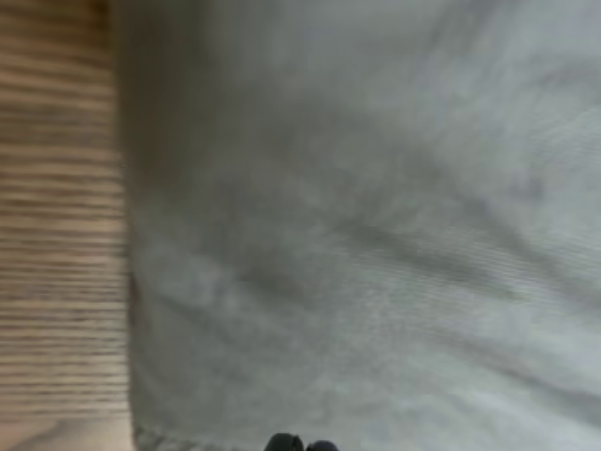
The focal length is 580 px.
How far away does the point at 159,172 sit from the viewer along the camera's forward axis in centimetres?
13.7

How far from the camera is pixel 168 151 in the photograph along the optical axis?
5.33 inches

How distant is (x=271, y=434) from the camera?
0.167m

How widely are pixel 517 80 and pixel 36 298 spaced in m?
0.134

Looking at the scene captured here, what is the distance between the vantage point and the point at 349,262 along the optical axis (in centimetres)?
15.2

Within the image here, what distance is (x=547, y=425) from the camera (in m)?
0.189

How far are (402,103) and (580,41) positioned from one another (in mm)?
49

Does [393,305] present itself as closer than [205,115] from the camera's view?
No

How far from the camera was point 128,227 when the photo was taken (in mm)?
142

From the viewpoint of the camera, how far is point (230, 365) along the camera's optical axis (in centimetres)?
15.7

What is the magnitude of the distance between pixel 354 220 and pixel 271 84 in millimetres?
40

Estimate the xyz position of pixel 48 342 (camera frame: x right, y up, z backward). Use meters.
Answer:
(-0.067, -0.031, -0.151)

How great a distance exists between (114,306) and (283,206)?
0.052 meters

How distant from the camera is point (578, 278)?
6.77 inches

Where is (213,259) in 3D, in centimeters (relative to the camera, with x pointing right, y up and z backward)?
(-2.2, -0.9, -14.6)

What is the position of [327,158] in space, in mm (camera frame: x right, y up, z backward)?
(7, 16, -142)

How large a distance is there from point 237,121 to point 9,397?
0.099 metres

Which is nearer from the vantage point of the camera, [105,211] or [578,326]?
[105,211]

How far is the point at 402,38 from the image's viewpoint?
134 mm

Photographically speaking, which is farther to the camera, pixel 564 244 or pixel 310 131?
pixel 564 244

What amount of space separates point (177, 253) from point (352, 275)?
4.6 centimetres
